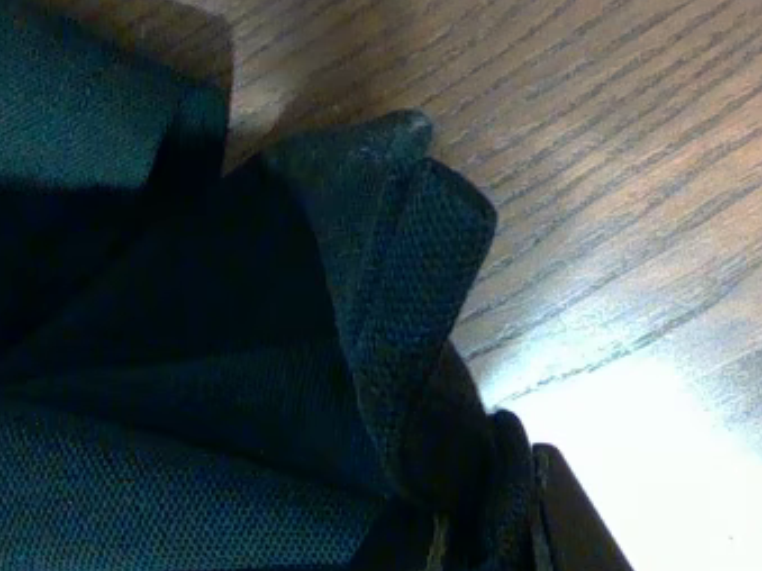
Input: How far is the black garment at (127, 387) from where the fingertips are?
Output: about 8.1 centimeters
